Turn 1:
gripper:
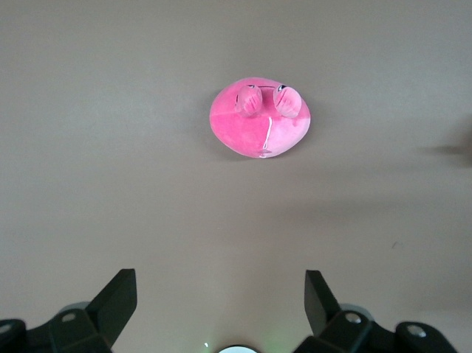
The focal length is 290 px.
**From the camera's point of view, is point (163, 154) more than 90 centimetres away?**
Nope.

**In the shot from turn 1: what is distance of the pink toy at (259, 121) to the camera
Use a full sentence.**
The scene depth at the pink toy at (259, 121) is 48.9 centimetres.

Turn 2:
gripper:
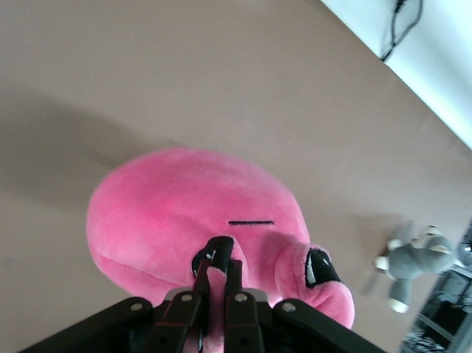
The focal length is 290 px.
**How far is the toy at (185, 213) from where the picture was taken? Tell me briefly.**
The toy at (185, 213) is at a depth of 22.7 centimetres.

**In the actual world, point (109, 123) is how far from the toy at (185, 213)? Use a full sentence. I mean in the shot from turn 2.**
Point (109, 123) and the toy at (185, 213) sit about 31.7 centimetres from each other.

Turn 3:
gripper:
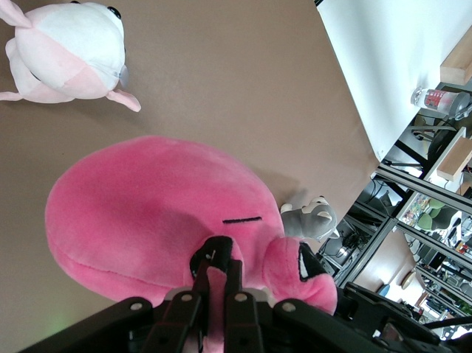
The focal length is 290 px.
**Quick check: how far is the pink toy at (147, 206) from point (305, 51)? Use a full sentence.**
In the real scene, the pink toy at (147, 206) and point (305, 51) are separated by 63.9 centimetres, point to point.

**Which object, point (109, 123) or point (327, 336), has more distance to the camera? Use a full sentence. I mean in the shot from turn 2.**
From the camera's viewpoint, the farther of point (109, 123) and point (327, 336) is point (109, 123).

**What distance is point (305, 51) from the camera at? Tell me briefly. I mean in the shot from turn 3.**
Point (305, 51) is at a depth of 69.0 centimetres.

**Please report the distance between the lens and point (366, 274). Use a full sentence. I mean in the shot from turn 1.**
Seen from the camera, point (366, 274) lies at a depth of 66.6 centimetres.

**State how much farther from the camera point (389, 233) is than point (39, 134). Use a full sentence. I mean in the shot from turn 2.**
Taking point (39, 134) as the reference, point (389, 233) is farther away by 44.9 centimetres.

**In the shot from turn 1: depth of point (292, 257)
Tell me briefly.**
The camera's distance to point (292, 257) comes out to 66.1 centimetres.

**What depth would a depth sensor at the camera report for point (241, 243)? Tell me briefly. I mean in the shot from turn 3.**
Point (241, 243) is at a depth of 18.4 centimetres.

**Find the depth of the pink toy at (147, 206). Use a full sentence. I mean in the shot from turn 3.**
From where the picture was taken, the pink toy at (147, 206) is about 18.5 centimetres away.

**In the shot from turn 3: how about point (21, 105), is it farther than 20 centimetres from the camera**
Yep.

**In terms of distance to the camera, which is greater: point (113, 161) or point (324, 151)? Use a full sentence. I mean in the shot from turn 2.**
Between point (113, 161) and point (324, 151), the more distant from the lens is point (324, 151).

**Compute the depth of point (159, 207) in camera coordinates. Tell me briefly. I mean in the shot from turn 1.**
Measured from the camera, point (159, 207) is 64.7 centimetres away.

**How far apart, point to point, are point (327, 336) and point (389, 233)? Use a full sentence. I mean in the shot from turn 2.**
The real-world distance between point (327, 336) and point (389, 233) is approximately 91.6 centimetres.

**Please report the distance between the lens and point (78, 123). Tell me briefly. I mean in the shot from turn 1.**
Point (78, 123) sits 62.2 centimetres from the camera.

